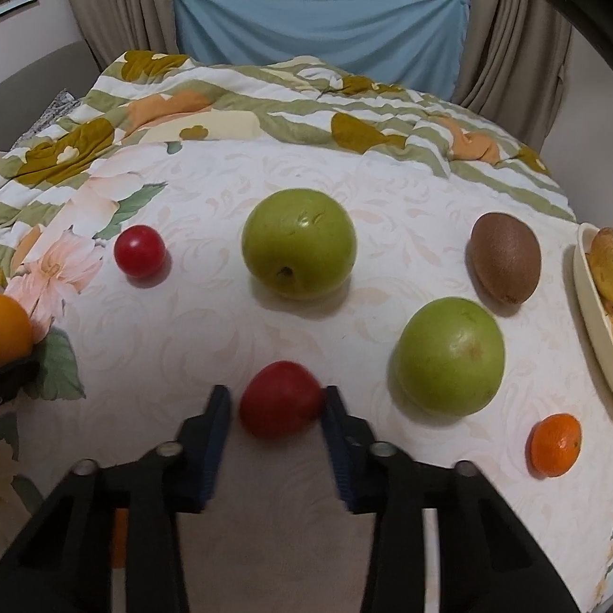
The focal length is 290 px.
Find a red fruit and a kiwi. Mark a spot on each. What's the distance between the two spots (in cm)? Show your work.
Red fruit: pixel (284, 399), depth: about 10.6 cm
Kiwi: pixel (504, 247), depth: about 12.1 cm
Gap in the image plane: about 14.5 cm
Depth gap = 12.1 - 10.6 = 1.5 cm
Total distance = sqrt(gap in the image plane^2 + depth gap^2) = sqrt(14.5^2 + 1.5^2) = 14.6 cm
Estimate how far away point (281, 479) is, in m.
0.11
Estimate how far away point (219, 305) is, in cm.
15.0
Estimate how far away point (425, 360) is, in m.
0.10
